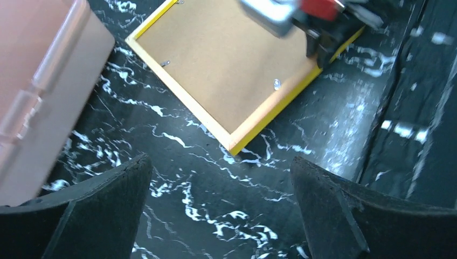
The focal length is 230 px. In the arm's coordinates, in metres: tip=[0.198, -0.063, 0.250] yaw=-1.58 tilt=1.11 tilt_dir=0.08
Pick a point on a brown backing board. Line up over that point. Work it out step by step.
Brown backing board: pixel (229, 59)
Where the gripper would land: (247, 174)
Offset right in the image ≈ -0.022 m
Offset up in the image ≈ 0.177 m
Image right, in the arm's axes = (cos(yaw), sin(yaw)) = (cos(-1.58), sin(-1.58)) = (-0.009, -1.000)
Image up, in the arm's axes = (-sin(yaw), cos(yaw)) = (1.000, -0.009)
Move = offset right × image right + offset up × image up = -0.022 × (-0.009, -1.000) + 0.177 × (1.000, -0.009) = (0.177, 0.020) m
Target = tip + move = (0.198, -0.063) + (0.177, 0.020) = (0.375, -0.043) m
Length of the move = √(0.177² + 0.020²) = 0.178 m
Already lined up (within 0.02 m)? 0.178 ≥ 0.02, so no
